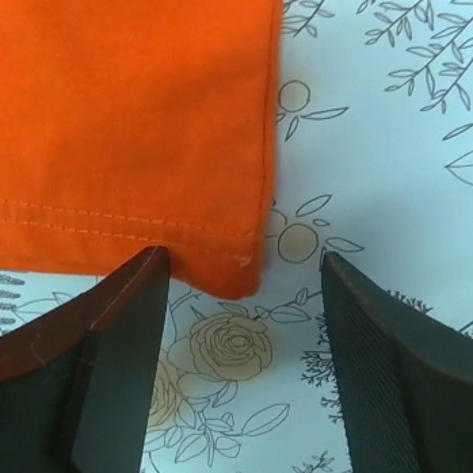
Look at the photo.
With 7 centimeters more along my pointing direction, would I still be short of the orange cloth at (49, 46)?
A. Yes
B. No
B.
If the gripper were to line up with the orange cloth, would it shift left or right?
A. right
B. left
B.
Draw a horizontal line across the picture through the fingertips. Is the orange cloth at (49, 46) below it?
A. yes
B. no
B.
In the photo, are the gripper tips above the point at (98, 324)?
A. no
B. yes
B.
